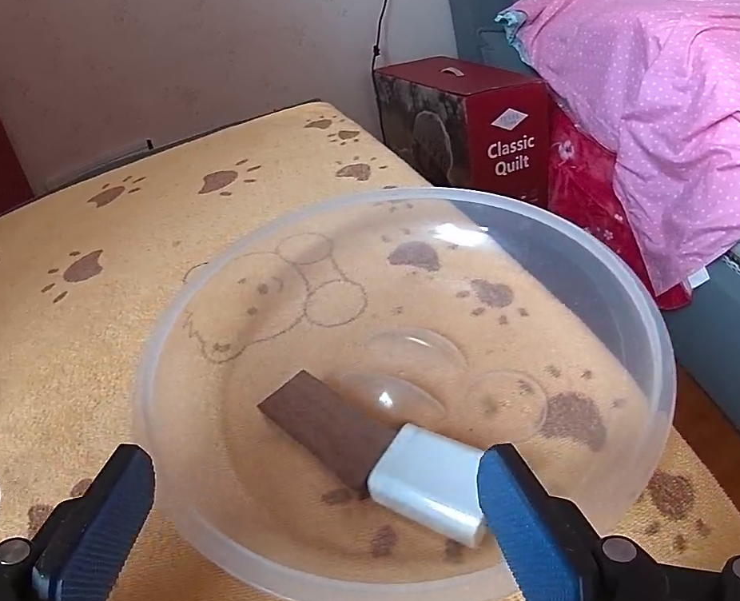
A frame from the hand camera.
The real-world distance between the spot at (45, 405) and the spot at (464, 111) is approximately 1.119 m.
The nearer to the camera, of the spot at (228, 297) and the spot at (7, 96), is the spot at (228, 297).
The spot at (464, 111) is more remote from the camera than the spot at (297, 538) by 0.961 m.
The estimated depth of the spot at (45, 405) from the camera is 0.229 m.
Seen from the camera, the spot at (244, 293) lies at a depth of 0.283 m.
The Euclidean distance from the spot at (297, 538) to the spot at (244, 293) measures 0.157 m.
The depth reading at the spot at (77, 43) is 1.190 m.
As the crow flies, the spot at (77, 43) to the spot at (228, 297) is 1.467 m.
